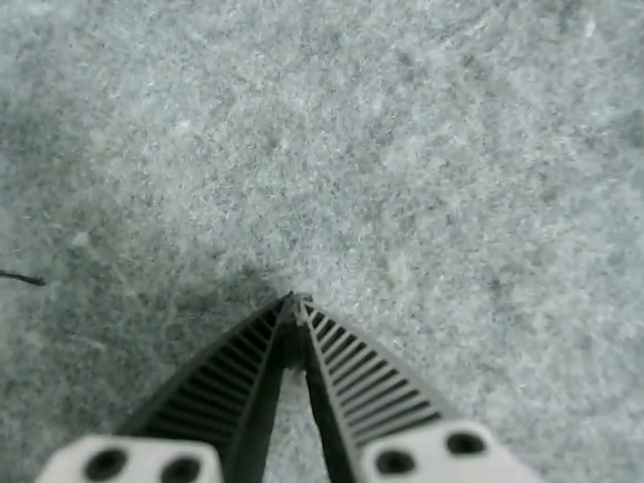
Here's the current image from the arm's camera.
- Ranking the surface at (x=168, y=290) and the surface at (x=187, y=388) by distance from the camera, which comes out farther?
- the surface at (x=168, y=290)
- Can you measure the surface at (x=117, y=421) to the surface at (x=187, y=388)? Roughly is fine.
- about 7 centimeters
- So how far away from us is the surface at (x=299, y=49) in this picture? Roughly is fine.
- about 15 centimeters
